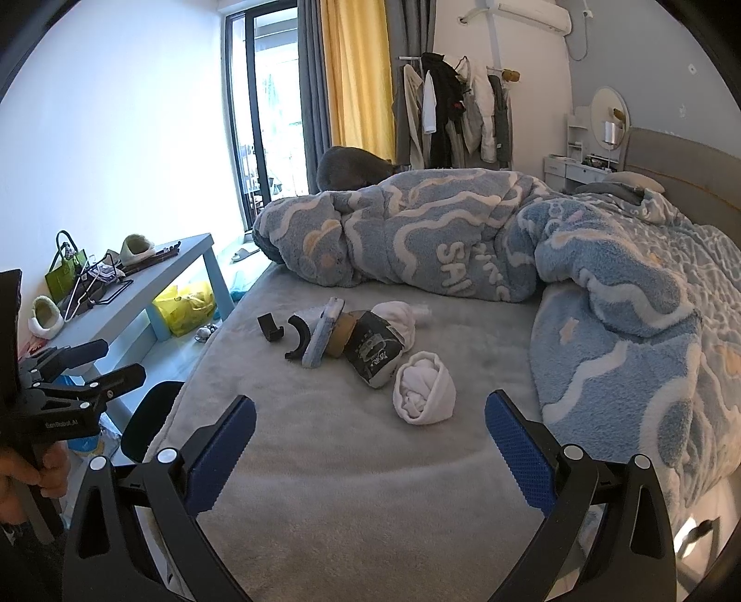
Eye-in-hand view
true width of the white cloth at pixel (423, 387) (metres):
0.056
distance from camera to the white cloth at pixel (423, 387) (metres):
0.240
